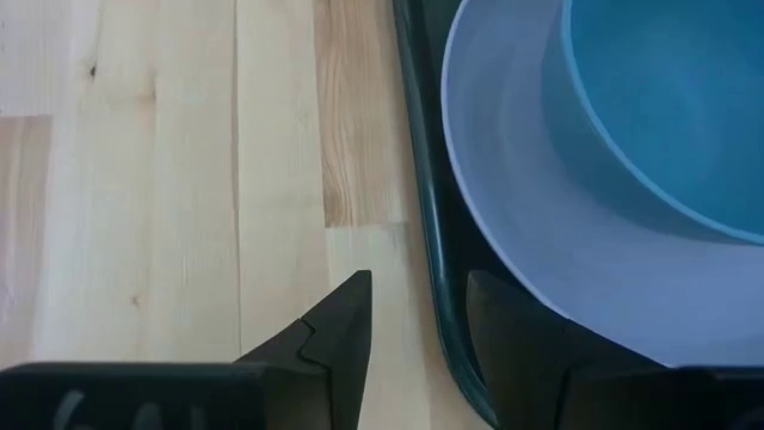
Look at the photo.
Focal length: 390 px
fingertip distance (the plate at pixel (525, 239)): 10.6 centimetres
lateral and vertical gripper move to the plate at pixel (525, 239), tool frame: 6.1 centimetres to the right, then 2.3 centimetres down
